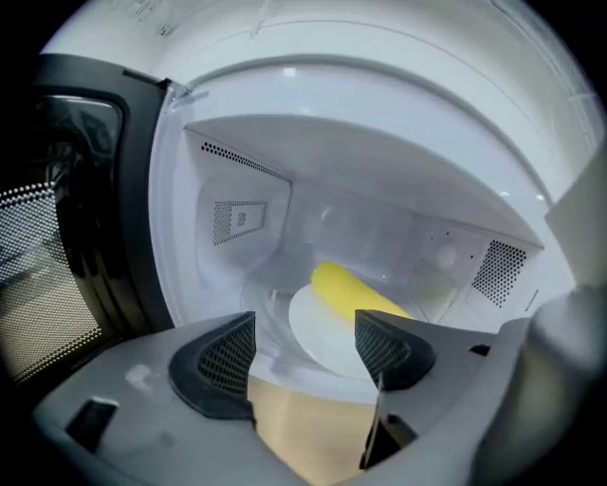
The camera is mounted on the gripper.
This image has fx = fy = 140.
* **depth reading for the spot at pixel (383,265):** 29.6 cm
* **farther from lens, the spot at pixel (253,238) or the spot at pixel (289,217):** The spot at pixel (289,217)
* **estimated depth of the spot at pixel (335,187):** 26.7 cm
